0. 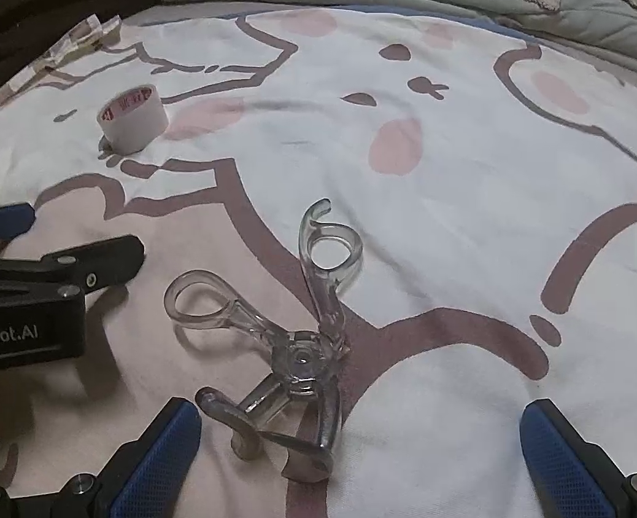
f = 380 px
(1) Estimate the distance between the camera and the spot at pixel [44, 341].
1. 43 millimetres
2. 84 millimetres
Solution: 2
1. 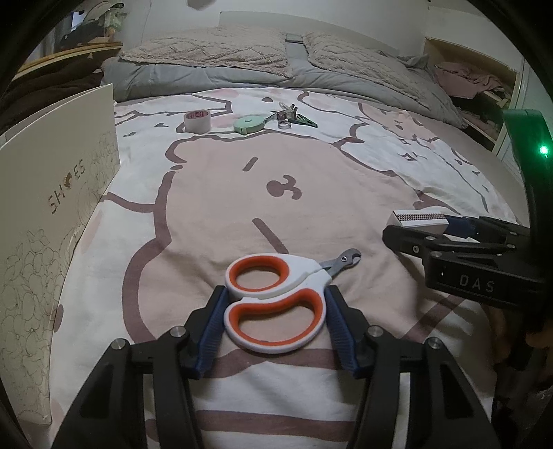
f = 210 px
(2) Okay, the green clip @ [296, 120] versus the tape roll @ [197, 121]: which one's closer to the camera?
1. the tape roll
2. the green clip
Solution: 1
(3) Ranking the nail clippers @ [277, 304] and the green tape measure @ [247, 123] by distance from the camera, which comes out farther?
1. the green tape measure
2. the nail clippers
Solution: 1
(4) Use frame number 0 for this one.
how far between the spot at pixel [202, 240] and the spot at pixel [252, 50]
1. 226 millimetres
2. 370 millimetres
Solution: 1
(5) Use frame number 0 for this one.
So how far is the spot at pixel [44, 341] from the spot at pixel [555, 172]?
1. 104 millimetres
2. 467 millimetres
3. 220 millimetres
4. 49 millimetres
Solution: 3
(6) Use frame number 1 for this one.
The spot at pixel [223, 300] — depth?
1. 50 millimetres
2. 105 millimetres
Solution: 2
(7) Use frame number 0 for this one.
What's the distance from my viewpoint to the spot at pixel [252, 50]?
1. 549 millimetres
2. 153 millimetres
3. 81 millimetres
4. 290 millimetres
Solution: 4
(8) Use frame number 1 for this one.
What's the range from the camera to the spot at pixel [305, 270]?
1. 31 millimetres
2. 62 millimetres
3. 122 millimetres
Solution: 3
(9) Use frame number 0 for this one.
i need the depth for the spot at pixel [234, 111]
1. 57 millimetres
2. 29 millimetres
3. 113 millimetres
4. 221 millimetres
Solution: 4
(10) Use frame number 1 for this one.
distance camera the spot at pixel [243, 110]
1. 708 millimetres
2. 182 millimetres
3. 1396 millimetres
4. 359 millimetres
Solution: 4
